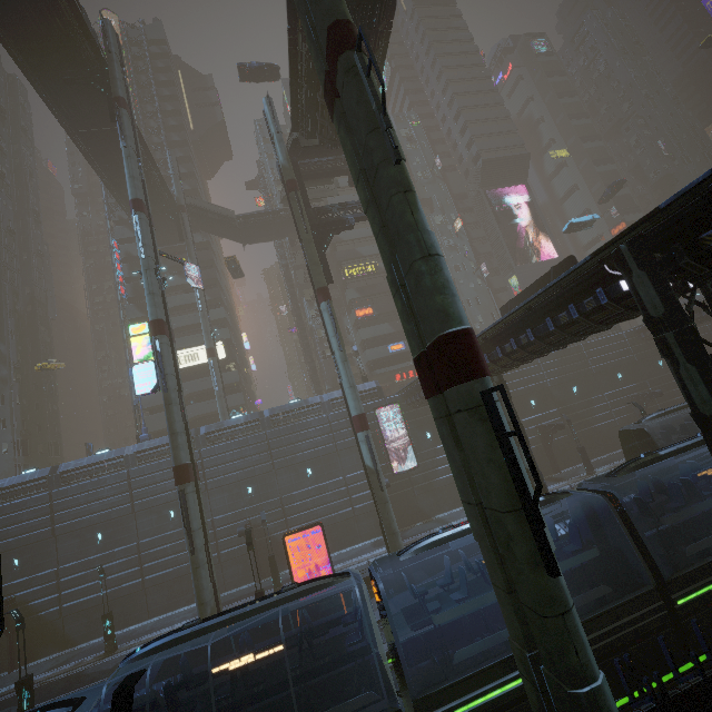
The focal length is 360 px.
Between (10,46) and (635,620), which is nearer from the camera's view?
(635,620)

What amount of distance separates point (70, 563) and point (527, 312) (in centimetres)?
3826

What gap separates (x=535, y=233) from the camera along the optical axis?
6281 centimetres

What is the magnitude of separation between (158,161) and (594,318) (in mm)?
62348

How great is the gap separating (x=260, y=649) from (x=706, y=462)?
24.1 meters

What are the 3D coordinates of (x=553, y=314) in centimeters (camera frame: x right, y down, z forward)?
(817, -173, 1473)

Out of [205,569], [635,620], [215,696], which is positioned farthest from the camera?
[205,569]

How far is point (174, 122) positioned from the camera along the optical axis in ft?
181

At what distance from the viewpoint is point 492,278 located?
5838cm

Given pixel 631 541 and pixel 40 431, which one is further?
pixel 40 431

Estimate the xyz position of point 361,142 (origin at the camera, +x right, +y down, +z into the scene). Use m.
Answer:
(0.13, -5.54, 9.27)

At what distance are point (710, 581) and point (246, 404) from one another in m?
43.7

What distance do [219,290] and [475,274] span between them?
1519 inches

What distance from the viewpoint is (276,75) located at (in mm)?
38688

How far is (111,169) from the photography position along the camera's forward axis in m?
36.0

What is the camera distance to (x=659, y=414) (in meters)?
21.1

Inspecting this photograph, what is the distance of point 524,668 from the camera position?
24.3 ft

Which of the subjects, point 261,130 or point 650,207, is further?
point 650,207

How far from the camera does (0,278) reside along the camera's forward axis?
47.7m

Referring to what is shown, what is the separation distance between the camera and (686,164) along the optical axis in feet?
238

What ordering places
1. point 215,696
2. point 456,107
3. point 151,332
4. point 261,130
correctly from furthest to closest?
point 456,107 → point 261,130 → point 151,332 → point 215,696

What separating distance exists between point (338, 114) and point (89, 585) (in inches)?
1472

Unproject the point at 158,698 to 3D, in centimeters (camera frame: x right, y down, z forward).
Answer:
(-579, 1004, 1045)
